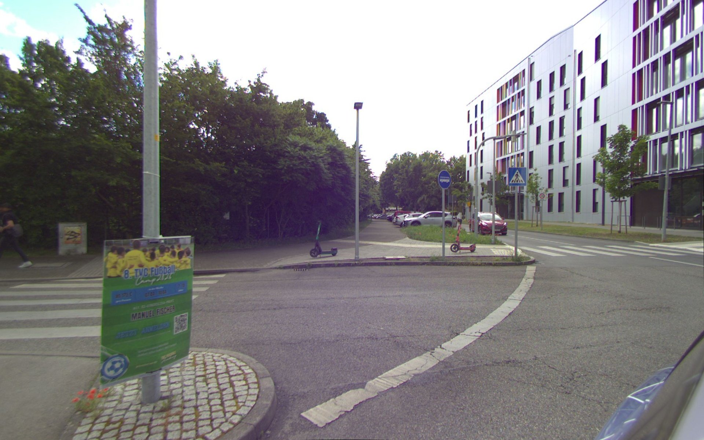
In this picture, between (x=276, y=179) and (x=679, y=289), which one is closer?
(x=679, y=289)

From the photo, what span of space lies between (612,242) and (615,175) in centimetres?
656

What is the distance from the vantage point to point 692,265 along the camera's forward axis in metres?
9.83

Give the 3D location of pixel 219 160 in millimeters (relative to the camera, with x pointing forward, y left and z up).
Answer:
(15752, 5541, 2317)

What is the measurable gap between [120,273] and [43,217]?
275 inches

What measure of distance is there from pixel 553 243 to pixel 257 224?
15351mm

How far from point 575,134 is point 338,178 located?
31.5m

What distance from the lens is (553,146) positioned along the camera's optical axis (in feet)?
144

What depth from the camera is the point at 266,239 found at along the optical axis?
1868cm

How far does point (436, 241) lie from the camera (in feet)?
56.9

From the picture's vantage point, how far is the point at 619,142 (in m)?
22.0

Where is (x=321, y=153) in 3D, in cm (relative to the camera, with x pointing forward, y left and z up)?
(1699, 124, 279)

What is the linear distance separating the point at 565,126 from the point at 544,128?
382 cm

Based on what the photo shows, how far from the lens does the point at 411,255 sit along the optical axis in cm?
1202

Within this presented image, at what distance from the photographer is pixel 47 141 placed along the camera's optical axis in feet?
40.9

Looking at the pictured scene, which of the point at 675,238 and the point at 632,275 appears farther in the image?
the point at 675,238

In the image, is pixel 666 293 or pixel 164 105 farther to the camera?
pixel 666 293

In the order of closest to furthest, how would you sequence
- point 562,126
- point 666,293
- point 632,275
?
point 666,293, point 632,275, point 562,126

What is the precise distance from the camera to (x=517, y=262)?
36.1 feet

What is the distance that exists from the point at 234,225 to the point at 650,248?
18.2m

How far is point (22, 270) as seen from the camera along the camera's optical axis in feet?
33.2

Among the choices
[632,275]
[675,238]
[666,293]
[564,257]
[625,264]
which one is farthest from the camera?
[675,238]

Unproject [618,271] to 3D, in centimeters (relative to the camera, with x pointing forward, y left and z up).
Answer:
(928, -693, -137)
